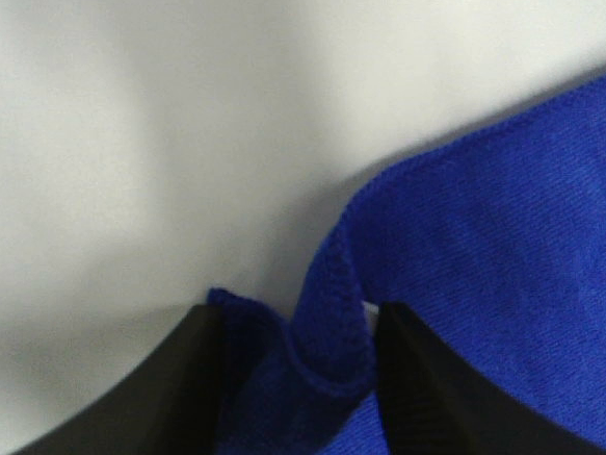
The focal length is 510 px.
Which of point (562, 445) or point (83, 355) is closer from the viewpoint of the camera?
point (562, 445)

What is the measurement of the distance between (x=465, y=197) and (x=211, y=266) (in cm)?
6.1

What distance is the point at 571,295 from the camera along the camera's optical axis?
0.441ft

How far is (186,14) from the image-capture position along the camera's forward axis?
0.333 feet

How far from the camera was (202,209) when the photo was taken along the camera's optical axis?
0.111 meters

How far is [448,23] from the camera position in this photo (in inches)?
4.47

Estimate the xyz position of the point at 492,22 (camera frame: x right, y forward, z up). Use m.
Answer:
(0.043, 0.116, 0.046)

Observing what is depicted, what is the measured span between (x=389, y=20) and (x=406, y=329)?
66 mm

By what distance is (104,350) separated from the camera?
11.3cm

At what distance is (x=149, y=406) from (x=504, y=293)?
9.1 cm

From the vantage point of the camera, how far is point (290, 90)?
0.109m

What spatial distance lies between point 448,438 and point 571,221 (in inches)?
3.09

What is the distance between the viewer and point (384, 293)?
122 mm

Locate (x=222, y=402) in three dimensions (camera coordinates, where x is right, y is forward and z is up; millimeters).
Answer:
(-18, 115, -38)

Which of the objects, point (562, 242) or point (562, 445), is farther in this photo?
point (562, 242)

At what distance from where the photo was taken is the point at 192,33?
0.103 metres

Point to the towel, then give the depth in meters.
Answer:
(505, 294), 0.130 meters

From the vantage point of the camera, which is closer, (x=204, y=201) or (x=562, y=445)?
(x=562, y=445)
